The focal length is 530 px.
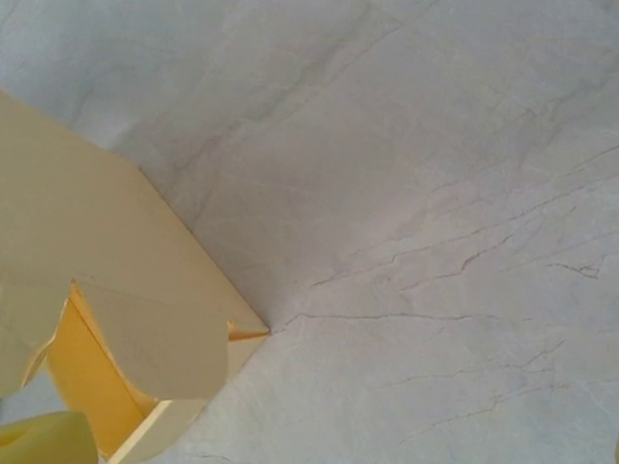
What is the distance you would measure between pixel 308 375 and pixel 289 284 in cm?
4.9

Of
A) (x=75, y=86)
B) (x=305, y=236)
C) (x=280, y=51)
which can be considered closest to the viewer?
(x=305, y=236)

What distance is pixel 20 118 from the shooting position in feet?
0.814

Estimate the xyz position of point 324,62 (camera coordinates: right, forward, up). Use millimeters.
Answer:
(9, 295, 95)

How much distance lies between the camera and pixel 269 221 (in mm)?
300

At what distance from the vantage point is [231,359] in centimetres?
28.1

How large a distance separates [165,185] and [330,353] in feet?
0.508

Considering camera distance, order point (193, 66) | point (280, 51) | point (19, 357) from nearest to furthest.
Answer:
1. point (19, 357)
2. point (280, 51)
3. point (193, 66)

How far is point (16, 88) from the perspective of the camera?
0.430 meters

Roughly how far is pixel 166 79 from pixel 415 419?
260 millimetres

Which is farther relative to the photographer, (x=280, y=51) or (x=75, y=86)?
(x=75, y=86)

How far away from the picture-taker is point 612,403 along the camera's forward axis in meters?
0.207

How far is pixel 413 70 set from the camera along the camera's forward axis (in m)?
0.269

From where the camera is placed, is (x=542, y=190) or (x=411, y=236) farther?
(x=411, y=236)

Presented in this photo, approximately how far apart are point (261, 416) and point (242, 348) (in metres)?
0.040

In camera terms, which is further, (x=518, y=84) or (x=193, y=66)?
(x=193, y=66)

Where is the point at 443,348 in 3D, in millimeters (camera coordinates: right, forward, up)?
(63, 244, -55)

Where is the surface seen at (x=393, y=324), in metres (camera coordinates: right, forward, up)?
(0.042, 0.258, -0.046)

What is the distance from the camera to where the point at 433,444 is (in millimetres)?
241

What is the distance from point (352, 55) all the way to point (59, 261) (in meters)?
0.186

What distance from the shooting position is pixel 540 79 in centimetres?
23.8

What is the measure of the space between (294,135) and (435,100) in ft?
0.267

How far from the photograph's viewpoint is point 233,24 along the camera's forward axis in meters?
0.331
